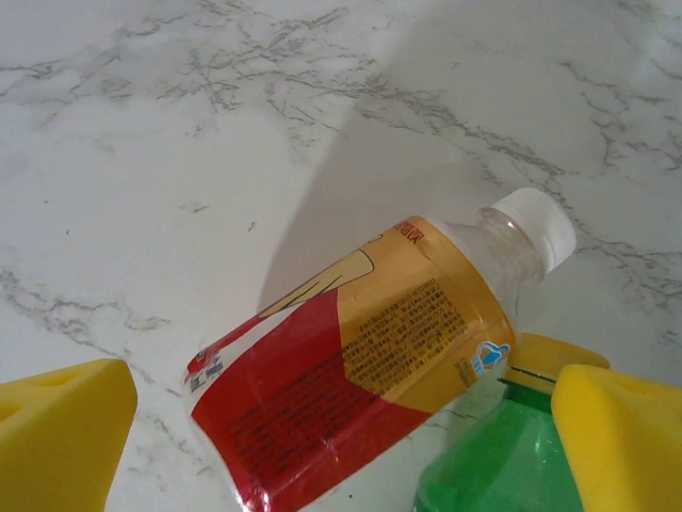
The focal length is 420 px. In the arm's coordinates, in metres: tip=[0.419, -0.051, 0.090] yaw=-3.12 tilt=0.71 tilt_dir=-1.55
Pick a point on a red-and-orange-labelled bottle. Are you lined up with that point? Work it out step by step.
Red-and-orange-labelled bottle: pixel (362, 364)
Where the gripper would land if lowered vertically: (343, 376)
Error right in the image ≈ 0.005 m
Error up in the image ≈ 0.003 m
Image right, in the arm's axes = (cos(yaw), sin(yaw)) = (cos(-3.12), sin(-3.12)) = (-1.000, -0.022)
Image up, in the arm's axes = (-sin(yaw), cos(yaw)) = (0.022, -1.000)
Move = error right · image right + error up · image up = 0.005 · (-1.000, -0.022) + 0.003 · (0.022, -1.000) = (-0.005, -0.003) m
Goal = tip + move = (0.419, -0.051) + (-0.005, -0.003) = (0.414, -0.054) m
Length of the move = √((-0.005)² + (-0.003)²) = 0.006 m
Lined up (within 0.02 m)? 0.006 < 0.02, so yes
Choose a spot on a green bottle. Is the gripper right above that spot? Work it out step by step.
Green bottle: pixel (490, 469)
Where the gripper would land if lowered vertically: (343, 376)
Error right in the image ≈ 0.043 m
Error up in the image ≈ -0.027 m
Image right, in the arm's axes = (cos(yaw), sin(yaw)) = (cos(-3.12), sin(-3.12)) = (-1.000, -0.022)
Image up, in the arm's axes = (-sin(yaw), cos(yaw)) = (0.022, -1.000)
Move = error right · image right + error up · image up = 0.043 · (-1.000, -0.022) + (-0.027) · (0.022, -1.000) = (-0.044, 0.026) m
Goal = tip + move = (0.419, -0.051) + (-0.044, 0.026) = (0.375, -0.025) m
Length of the move = √((-0.044)² + 0.026²) = 0.051 m
Lined up (within 0.02 m)? 0.051 ≥ 0.02, so no
